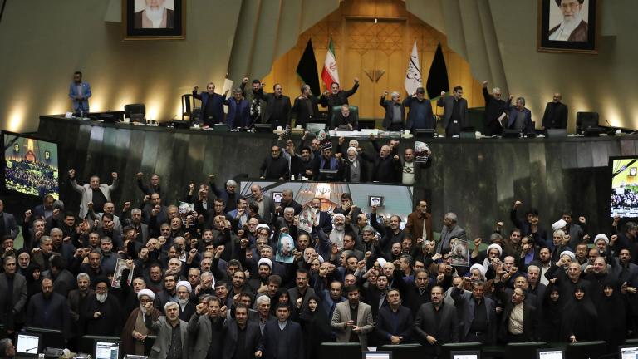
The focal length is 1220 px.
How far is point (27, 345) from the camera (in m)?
12.72
